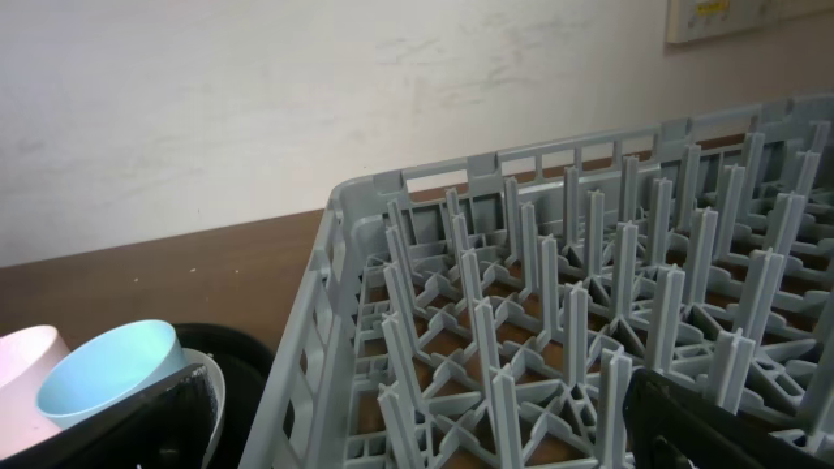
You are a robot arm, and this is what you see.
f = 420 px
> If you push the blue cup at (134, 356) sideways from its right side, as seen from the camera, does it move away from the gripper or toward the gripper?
Away from the gripper
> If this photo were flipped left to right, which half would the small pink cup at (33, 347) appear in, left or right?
Right
